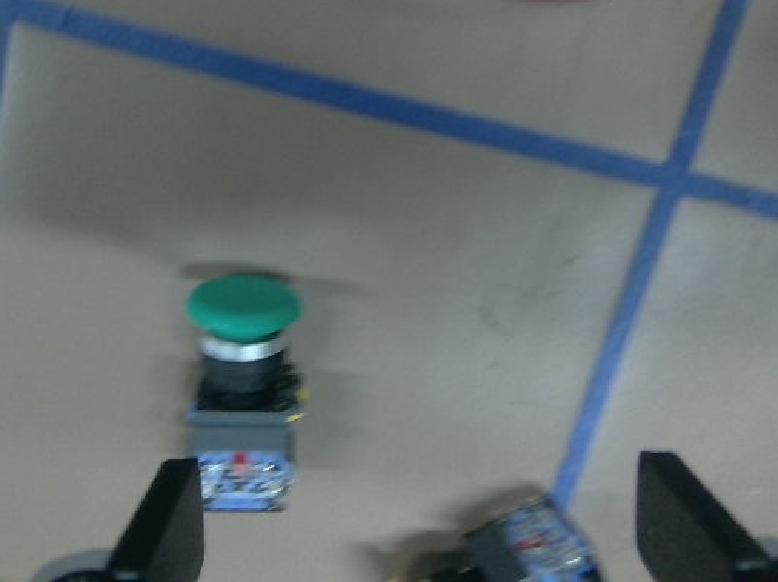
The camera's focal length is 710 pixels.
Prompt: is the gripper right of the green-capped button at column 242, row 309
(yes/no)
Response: yes

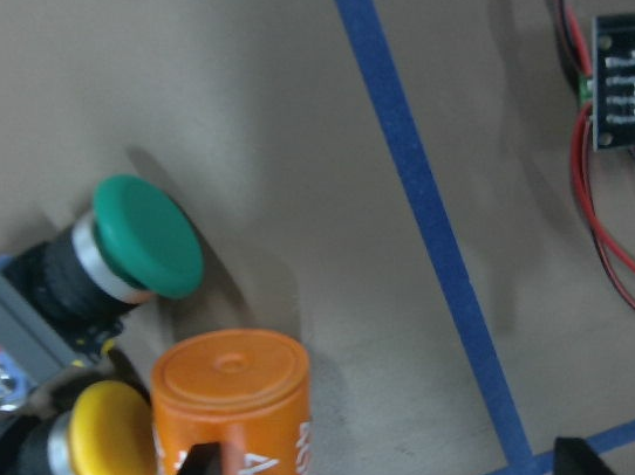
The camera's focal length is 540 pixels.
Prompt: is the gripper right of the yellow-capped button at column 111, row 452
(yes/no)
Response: yes

